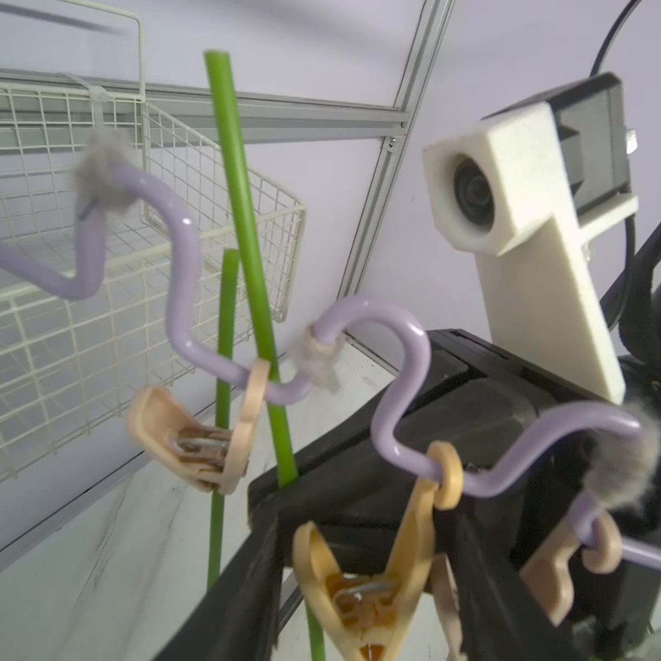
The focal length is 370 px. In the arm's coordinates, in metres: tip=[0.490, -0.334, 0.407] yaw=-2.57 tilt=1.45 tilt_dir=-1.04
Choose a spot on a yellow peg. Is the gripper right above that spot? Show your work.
Yellow peg: pixel (367, 600)
Where the gripper would land: (357, 564)
Error right in the image ≈ 0.001 m
Error up in the image ≈ -0.010 m
Image right, in the arm's axes = (cos(yaw), sin(yaw)) = (cos(-2.57), sin(-2.57)) = (-0.841, -0.541)
Image up, in the arm's axes = (-sin(yaw), cos(yaw)) = (0.541, -0.841)
Move = error right × image right + error up × image up = 0.001 × (-0.841, -0.541) + (-0.010) × (0.541, -0.841) = (-0.006, 0.008) m
New position = tip + move = (0.490, -0.334) + (-0.006, 0.008) = (0.484, -0.326) m
Distance to move = √((-0.006)² + 0.008²) = 0.010 m
Lined up (within 0.02 m)? 0.010 < 0.02, so yes
